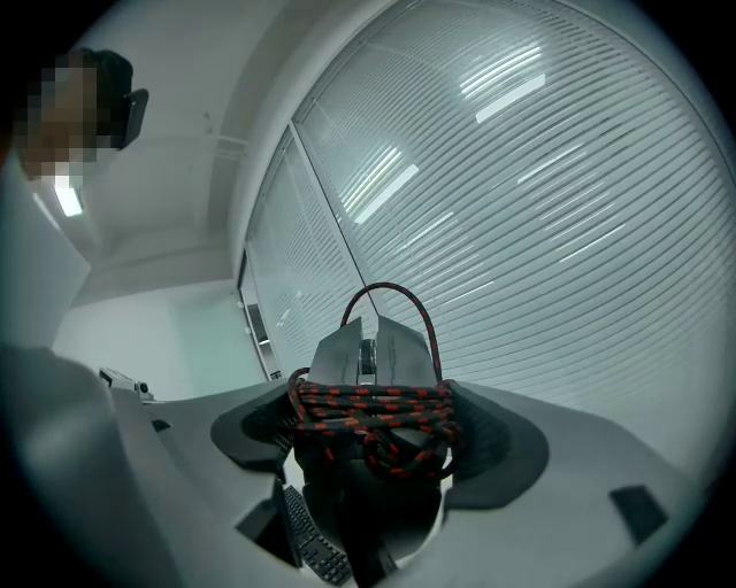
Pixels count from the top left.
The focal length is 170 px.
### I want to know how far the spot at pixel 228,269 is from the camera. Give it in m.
around 2.079 metres

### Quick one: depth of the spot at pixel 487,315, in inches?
around 13.9 inches

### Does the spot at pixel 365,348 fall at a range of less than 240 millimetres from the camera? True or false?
true

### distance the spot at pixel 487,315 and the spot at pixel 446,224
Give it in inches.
around 9.2 inches

